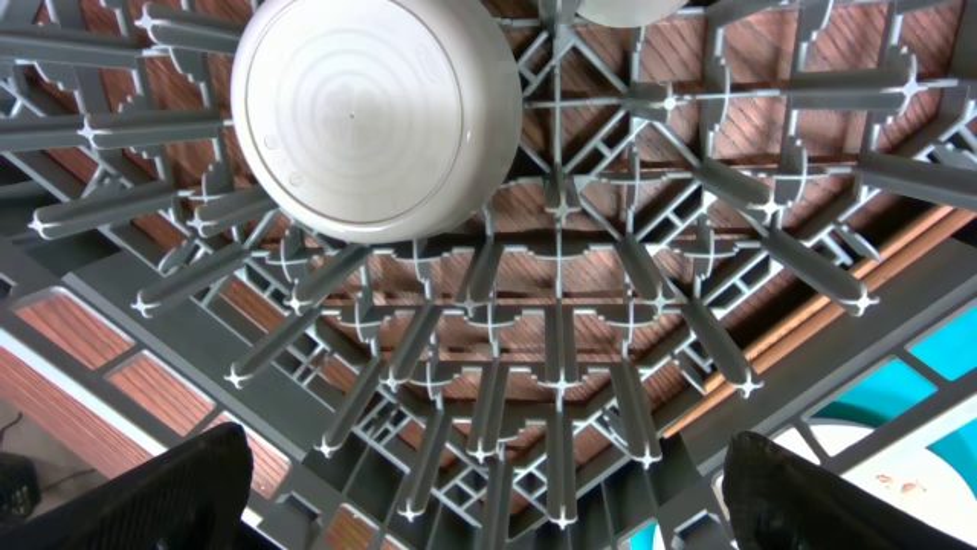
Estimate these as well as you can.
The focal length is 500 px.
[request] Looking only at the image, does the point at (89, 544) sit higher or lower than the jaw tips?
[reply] lower
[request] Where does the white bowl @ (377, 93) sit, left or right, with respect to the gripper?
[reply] left
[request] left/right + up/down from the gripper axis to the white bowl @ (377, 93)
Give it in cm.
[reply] left by 3.9, then up by 5.3
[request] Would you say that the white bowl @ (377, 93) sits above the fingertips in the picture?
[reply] yes
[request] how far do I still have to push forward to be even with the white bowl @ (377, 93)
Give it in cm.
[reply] 11.3
